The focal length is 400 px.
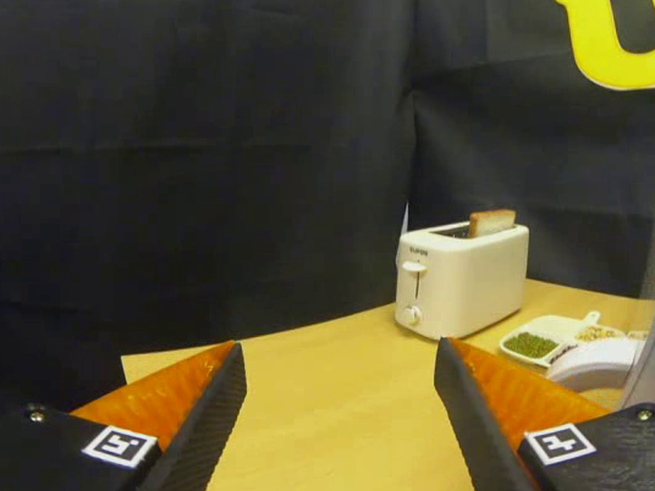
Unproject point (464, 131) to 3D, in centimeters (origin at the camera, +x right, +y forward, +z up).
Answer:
(33.3, 88.7, 30.9)

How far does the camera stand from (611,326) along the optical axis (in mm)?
506

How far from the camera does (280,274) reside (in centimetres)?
90.8

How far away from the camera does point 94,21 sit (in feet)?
1.92

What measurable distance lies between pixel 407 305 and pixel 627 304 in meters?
0.43

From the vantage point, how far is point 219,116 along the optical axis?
767 mm

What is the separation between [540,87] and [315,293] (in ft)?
2.45

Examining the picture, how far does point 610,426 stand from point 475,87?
0.95 meters

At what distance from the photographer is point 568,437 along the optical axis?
71 millimetres

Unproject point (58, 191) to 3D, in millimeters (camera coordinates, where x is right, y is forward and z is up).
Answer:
(-527, 648, 99)

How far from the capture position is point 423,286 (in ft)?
1.75

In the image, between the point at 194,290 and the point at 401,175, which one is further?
the point at 401,175

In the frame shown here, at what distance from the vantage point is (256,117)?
0.80 metres

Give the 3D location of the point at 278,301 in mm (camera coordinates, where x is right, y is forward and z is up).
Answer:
(-114, 919, -150)

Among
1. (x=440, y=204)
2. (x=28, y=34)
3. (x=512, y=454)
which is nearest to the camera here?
(x=512, y=454)

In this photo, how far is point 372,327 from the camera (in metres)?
0.61

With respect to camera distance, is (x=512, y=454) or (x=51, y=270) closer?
(x=512, y=454)

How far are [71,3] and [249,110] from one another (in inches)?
19.63

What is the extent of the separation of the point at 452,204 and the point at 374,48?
1.654 ft

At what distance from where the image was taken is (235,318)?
0.88m

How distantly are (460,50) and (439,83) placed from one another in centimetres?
11.7

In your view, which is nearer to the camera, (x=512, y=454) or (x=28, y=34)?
(x=512, y=454)

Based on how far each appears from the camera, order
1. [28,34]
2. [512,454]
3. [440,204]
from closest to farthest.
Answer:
[512,454]
[28,34]
[440,204]
